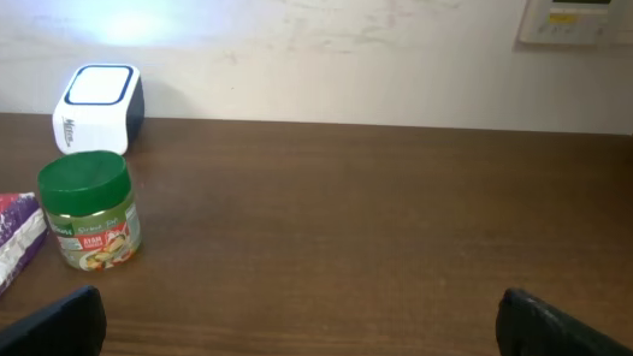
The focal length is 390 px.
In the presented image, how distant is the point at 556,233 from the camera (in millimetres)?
423

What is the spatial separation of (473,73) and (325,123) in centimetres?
23.9

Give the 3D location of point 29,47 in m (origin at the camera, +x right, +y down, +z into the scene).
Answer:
(-0.426, -0.194, 0.547)

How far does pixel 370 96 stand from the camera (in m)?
0.616

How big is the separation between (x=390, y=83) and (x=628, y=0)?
340 mm

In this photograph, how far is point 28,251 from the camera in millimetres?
320

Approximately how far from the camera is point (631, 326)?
1.064 ft

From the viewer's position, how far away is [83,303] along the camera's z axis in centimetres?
8.5

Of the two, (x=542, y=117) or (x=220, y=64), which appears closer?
(x=220, y=64)

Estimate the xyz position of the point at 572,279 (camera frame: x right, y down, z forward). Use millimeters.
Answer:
(230, 92, 365)

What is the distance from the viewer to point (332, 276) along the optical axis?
345 mm

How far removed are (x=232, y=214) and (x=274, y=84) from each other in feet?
0.863

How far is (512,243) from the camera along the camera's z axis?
1.327 ft

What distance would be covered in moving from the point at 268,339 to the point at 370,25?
0.448 meters

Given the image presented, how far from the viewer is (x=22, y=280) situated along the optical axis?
31.0 centimetres

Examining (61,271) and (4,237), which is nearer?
(4,237)

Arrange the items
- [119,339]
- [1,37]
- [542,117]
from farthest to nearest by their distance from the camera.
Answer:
[542,117] > [1,37] > [119,339]

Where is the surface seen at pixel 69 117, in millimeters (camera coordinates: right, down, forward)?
(-306, -75, 463)

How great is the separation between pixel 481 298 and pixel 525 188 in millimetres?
222

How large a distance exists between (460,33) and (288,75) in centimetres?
25.9

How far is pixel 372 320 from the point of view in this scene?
30.6cm

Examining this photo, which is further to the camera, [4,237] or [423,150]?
[423,150]

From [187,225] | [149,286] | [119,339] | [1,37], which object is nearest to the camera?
[119,339]
